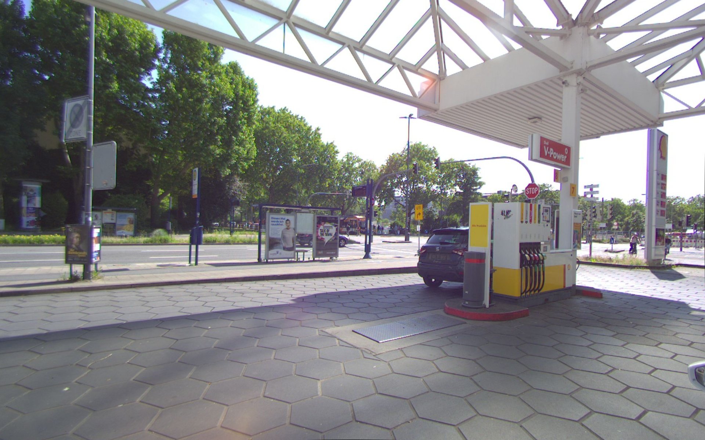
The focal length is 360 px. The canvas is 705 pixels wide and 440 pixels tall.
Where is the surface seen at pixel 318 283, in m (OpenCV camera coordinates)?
(-0.89, 1.42, 8.81)

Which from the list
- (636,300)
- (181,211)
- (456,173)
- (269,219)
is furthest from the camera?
(456,173)

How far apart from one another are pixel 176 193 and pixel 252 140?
10674 mm

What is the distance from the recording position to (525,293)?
6900 mm

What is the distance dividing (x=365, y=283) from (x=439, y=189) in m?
69.7

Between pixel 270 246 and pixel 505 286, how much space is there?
406 inches

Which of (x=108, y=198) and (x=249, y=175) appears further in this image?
(x=249, y=175)

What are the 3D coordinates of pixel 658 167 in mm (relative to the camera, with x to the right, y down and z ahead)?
(14261, -2489, 17007)

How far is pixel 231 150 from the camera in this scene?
1532 inches

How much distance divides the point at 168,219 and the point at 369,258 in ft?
75.8

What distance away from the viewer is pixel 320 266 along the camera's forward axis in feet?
41.5

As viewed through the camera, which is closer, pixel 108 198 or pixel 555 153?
pixel 555 153

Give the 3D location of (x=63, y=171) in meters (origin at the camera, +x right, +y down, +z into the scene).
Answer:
(-27.49, -4.65, 34.09)

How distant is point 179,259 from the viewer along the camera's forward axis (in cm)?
1456

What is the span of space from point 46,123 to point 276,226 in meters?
37.0

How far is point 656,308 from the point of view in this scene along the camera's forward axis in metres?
6.86

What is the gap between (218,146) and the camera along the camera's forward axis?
44481 mm

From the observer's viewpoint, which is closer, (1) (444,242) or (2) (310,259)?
(1) (444,242)

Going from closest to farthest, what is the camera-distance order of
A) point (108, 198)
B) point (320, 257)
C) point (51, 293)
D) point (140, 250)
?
point (51, 293), point (320, 257), point (140, 250), point (108, 198)

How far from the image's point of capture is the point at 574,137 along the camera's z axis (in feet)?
27.3

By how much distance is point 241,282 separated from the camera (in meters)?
8.45

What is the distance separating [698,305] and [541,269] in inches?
127

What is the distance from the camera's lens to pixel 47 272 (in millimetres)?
9741
